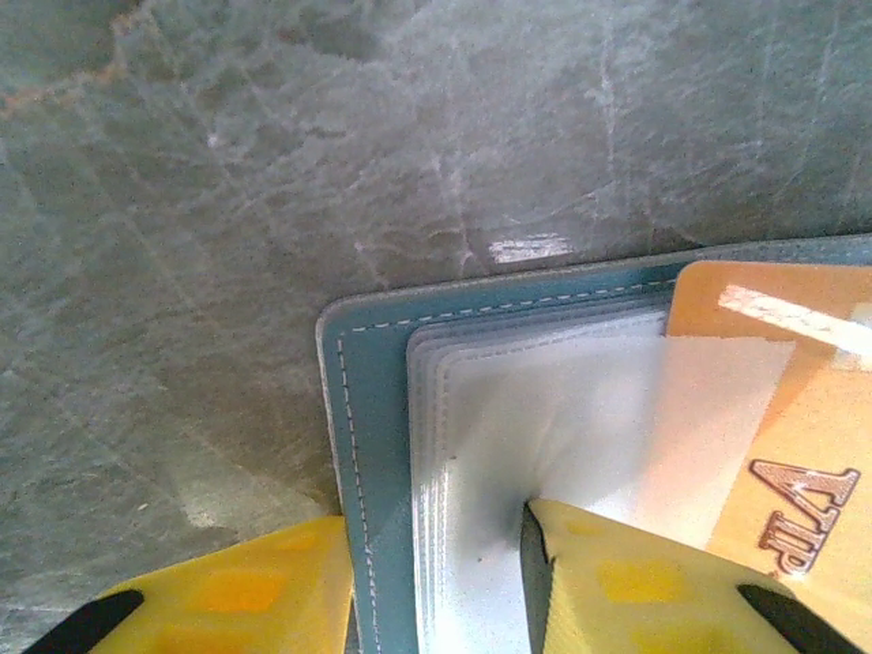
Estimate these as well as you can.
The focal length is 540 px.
Operator: If this photo were flipped upside down, would the orange card at 795,521 appear above the teal wallet at 364,333? Answer in JSON.
Robot: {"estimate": "yes"}
Operator: If you ran np.flipud on the photo, which side would the orange card at 795,521 appear on, right or left? Answer in JSON.
Robot: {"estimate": "right"}
Operator: Someone who gets it right says the orange card at 795,521 is on which side of the gripper in the camera view, left or right? Answer in JSON.
Robot: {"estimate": "right"}
